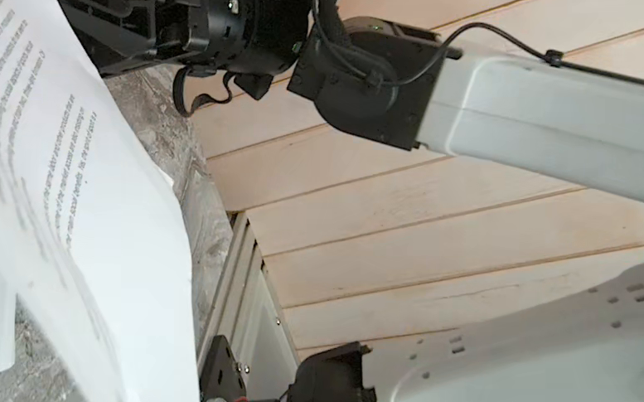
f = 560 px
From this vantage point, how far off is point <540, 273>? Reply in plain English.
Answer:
Maybe 78.8 cm.
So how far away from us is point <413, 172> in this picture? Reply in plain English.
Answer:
About 73.8 cm from the camera.
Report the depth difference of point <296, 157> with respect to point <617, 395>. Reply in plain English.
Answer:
33.8 cm behind.
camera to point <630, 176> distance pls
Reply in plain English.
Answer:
The depth is 35.4 cm.
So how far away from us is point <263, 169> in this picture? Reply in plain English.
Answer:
About 73.9 cm.
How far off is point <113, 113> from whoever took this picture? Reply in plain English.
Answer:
That's 16.0 cm.
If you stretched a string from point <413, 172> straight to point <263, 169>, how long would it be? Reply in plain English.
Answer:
That's roughly 17.5 cm.
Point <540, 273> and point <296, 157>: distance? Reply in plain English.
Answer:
Somewhere around 30.5 cm.
